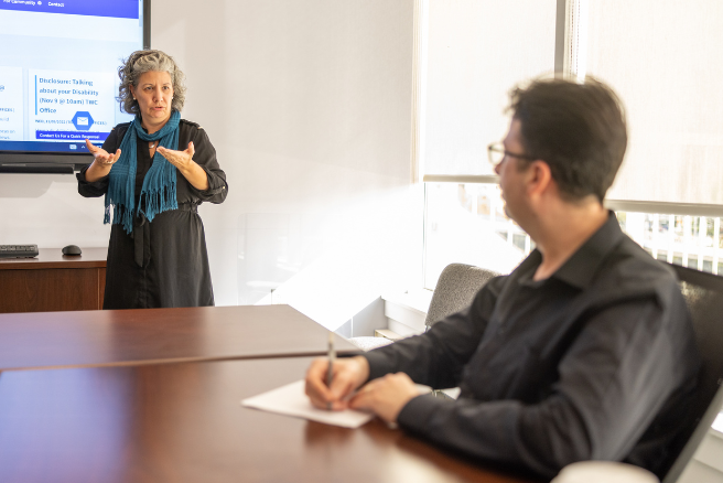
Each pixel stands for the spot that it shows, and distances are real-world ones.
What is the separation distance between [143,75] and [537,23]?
170 centimetres

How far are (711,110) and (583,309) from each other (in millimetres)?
1476

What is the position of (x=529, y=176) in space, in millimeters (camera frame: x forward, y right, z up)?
(1131, 276, 106)

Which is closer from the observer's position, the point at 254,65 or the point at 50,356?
the point at 50,356

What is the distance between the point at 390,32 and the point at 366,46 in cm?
18

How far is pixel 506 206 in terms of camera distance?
47.6 inches

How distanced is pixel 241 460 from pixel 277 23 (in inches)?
136

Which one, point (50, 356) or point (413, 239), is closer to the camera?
point (50, 356)

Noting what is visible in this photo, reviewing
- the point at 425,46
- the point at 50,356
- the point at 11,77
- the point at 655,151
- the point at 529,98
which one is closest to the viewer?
the point at 529,98

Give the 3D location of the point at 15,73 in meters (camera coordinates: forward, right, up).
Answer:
(3.55, -1.81, 0.88)

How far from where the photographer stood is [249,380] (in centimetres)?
142

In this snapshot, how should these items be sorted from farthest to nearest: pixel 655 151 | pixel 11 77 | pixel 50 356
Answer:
1. pixel 11 77
2. pixel 655 151
3. pixel 50 356

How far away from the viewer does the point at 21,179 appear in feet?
11.9

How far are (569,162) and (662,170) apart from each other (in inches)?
58.2

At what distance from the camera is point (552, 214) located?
3.76 ft

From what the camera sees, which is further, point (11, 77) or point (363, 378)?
point (11, 77)

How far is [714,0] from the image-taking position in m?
2.15

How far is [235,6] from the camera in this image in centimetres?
394

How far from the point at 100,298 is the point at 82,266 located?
178 millimetres

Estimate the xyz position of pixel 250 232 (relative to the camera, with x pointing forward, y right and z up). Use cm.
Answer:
(409, -66, 6)

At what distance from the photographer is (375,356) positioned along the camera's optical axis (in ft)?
4.39

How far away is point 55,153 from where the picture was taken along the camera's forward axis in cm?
363

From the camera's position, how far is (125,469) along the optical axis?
3.20 ft
